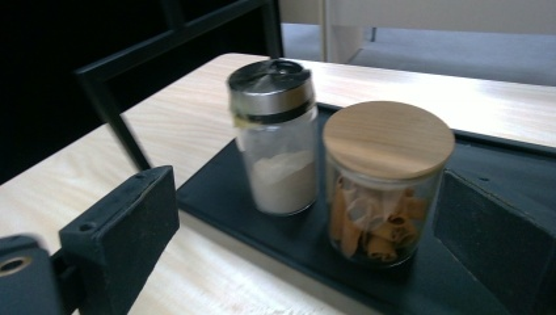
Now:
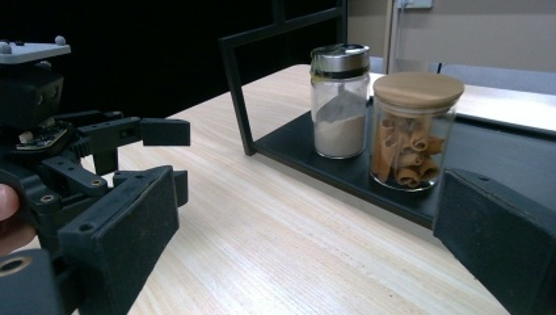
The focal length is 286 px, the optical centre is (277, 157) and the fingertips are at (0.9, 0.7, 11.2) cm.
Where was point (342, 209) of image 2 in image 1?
[301, 304]
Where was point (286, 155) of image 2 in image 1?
[217, 216]
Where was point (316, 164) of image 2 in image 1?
[258, 235]
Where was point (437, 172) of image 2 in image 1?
[417, 237]
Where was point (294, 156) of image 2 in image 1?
[227, 220]
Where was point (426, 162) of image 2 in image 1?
[404, 230]
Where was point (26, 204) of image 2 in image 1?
out of view
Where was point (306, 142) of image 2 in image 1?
[240, 188]
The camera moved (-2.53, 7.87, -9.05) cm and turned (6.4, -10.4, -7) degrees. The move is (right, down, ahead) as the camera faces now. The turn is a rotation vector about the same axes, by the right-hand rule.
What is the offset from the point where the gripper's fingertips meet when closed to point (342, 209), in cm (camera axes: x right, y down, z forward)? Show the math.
Same point in image 1: (301, 304)
Lens distortion: small
With the camera's turn undone = (301, 304) rotated by (-6.4, 10.4, 7) degrees = (336, 357)
Shift in y = 357 - 209 = 148 px
Pixels from centre = 357 - 157 = 200 px
Depth = (focal length · move down - pixels from centre · move ahead) / shift = (286 · 7.87 - 200 · (-9.05)) / 148 = (2250.82 - (-1810)) / 148 = 4060.82 / 148 = 27.4 cm
Right of the camera = (x - centre x) · depth / focal length = (342 - 277) · 27.4 / 286 = 6.2 cm
Down from the camera = (y - centre y) · depth / focal length = (209 - 157) · 27.4 / 286 = 5.0 cm
Offset = (right, down, depth) - fingertips = (6.2, 5.0, 27.4) - (0.9, 0.7, 11.2) = (5.3, 4.3, 16.2) cm
If I closed now, would that point be between the fingertips? no
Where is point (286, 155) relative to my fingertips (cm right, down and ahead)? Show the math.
Same point in image 1: (217, 216)
Lens distortion: small
With the camera's turn undone = (217, 216) rotated by (-6.4, 10.4, 7) degrees = (260, 244)
Shift in y = 244 - 155 = 89 px
Pixels from centre = 244 - 157 = 87 px
Depth = (focal length · move down - pixels from centre · move ahead) / shift = (286 · 7.87 - 87 · (-9.05)) / 89 = (2250.82 - (-787.35)) / 89 = 3038.17 / 89 = 34.1 cm
Right of the camera = (x - centre x) · depth / focal length = (286 - 277) · 34.1 / 286 = 1.1 cm
Down from the camera = (y - centre y) · depth / focal length = (155 - 157) · 34.1 / 286 = -0.2 cm
Offset = (right, down, depth) - fingertips = (1.1, -0.2, 34.1) - (0.9, 0.7, 11.2) = (0.2, -0.9, 22.9) cm
If I closed now, would that point be between the fingertips? no
